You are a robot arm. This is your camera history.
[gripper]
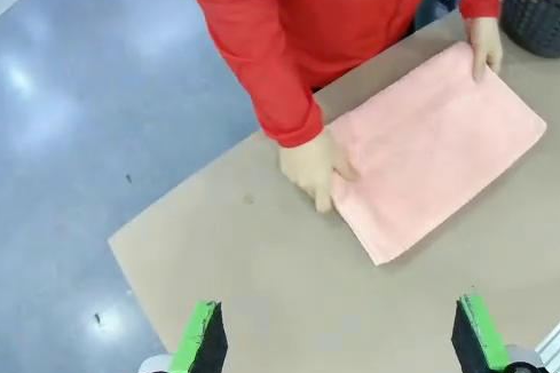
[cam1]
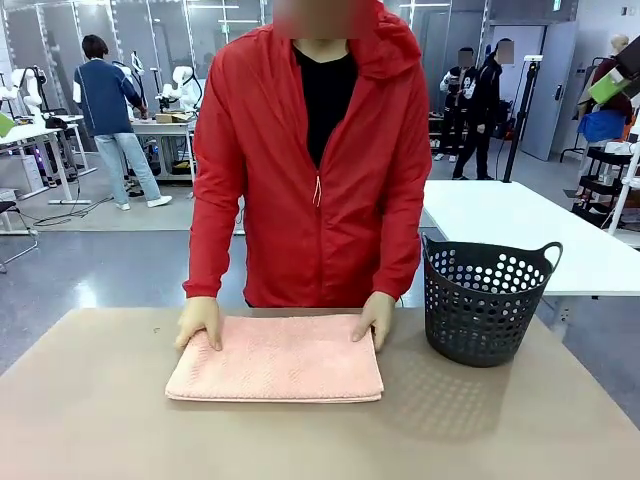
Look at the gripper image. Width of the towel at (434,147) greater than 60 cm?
No

